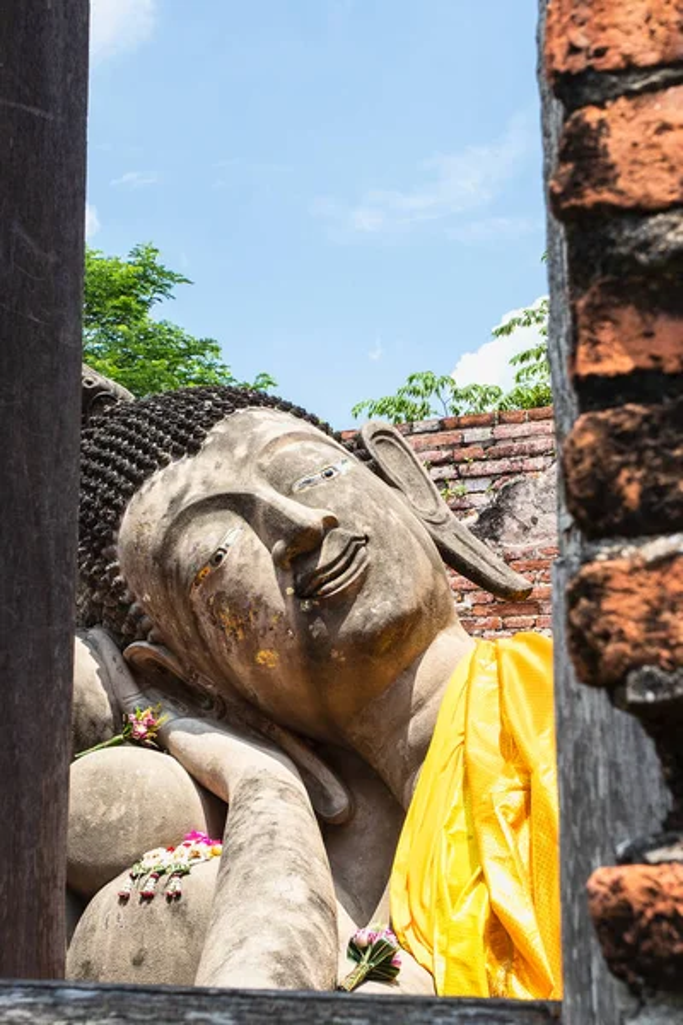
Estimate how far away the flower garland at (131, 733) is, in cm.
341.0
